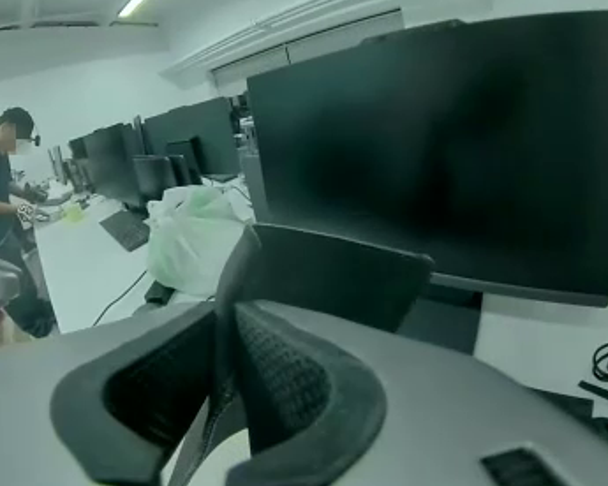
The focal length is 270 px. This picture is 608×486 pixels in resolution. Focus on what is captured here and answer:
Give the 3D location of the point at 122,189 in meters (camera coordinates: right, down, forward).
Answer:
(-0.750, -0.194, 0.928)

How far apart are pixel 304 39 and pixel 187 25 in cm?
225.0

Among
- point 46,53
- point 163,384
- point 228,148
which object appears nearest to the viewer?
point 163,384

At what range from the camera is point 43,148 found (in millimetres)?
2658

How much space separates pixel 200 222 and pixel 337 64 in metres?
0.46

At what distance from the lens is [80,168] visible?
1858mm

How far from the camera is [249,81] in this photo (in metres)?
0.39

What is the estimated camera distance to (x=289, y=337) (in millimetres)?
88

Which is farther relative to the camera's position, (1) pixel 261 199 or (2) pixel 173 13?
(2) pixel 173 13

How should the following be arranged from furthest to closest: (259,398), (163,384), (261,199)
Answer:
(261,199), (259,398), (163,384)

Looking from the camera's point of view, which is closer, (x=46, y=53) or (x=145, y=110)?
(x=46, y=53)

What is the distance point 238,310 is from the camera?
0.10 metres

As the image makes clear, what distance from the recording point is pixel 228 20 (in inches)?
118.46

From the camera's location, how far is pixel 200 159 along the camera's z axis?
1.06 meters

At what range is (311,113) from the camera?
367mm

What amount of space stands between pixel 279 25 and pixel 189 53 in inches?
75.74

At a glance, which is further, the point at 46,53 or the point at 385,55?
the point at 46,53

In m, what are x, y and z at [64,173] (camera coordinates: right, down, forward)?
(-2.248, -0.543, 1.818)

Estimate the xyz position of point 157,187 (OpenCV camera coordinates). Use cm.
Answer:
(-60.1, -21.1, 97.7)

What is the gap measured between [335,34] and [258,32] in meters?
1.14

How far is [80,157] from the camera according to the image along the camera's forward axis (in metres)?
2.06

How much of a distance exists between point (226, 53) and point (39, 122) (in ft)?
11.11

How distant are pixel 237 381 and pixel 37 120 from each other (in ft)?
16.28
